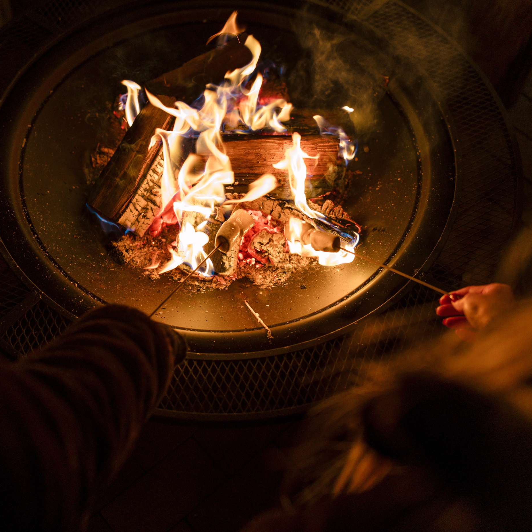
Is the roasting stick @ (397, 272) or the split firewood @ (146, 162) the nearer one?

The roasting stick

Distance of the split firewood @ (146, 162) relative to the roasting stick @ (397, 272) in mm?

396 mm

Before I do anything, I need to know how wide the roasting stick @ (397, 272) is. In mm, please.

5 mm

